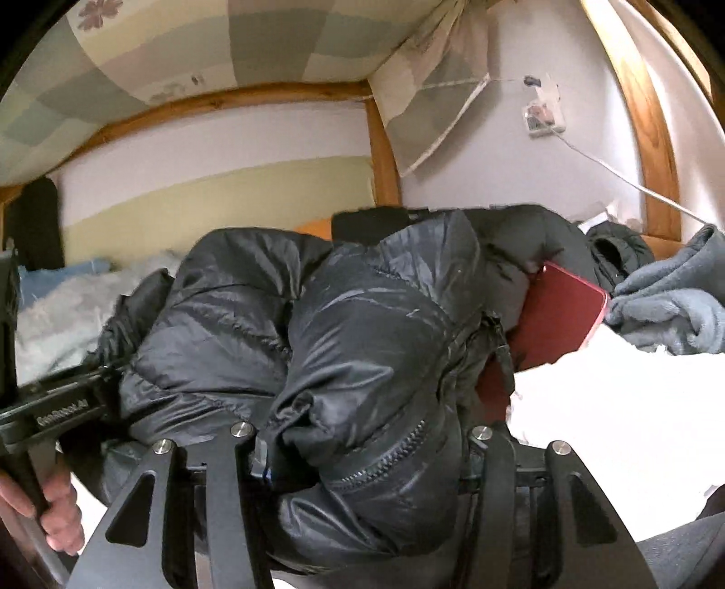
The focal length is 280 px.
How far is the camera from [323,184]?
1013 millimetres

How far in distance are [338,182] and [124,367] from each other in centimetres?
103.3

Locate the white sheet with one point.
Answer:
[611, 407]

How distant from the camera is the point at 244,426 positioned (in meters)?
0.08

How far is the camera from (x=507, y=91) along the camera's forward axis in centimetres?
44.1

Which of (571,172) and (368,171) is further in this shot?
(368,171)

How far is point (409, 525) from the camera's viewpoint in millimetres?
64

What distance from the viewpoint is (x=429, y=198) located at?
2.948 ft

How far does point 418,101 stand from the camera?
640mm

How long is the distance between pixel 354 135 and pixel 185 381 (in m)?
1.14

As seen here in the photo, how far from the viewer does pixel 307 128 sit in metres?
0.93

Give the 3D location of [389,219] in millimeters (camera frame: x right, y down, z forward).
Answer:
(54, -162, 505)

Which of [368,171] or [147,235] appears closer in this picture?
[147,235]

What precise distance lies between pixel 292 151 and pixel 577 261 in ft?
3.31

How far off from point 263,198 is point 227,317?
949 millimetres

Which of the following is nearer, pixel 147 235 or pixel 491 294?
pixel 491 294

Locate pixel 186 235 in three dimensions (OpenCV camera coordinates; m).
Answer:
(-0.651, -0.264, 0.873)

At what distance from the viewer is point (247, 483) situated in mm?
61
